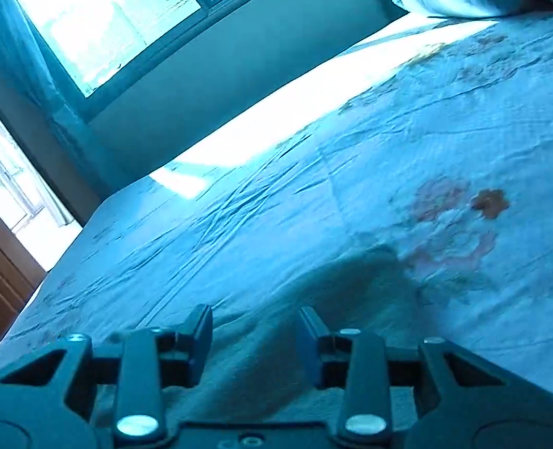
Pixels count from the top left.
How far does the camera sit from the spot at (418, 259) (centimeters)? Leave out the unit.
25.8
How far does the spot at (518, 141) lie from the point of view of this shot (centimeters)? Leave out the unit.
28.5
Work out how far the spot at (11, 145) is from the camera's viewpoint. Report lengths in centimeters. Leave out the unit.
327.7
